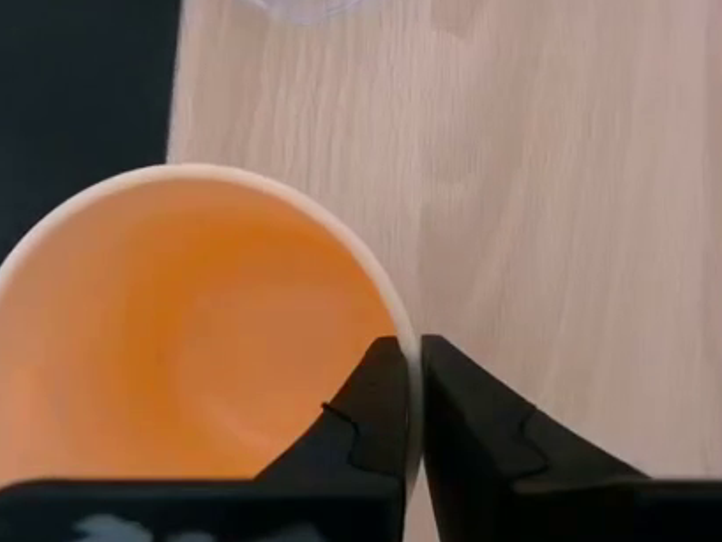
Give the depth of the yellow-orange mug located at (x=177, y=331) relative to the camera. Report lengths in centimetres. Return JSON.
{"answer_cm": 15}
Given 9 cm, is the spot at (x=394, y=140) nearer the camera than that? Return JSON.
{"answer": false}
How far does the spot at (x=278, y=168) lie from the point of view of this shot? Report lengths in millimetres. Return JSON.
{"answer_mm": 205}
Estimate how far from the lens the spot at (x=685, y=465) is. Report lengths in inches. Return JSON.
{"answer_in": 7}
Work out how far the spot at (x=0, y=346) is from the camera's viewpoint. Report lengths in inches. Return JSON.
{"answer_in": 4}
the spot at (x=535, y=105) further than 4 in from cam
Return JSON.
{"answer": true}
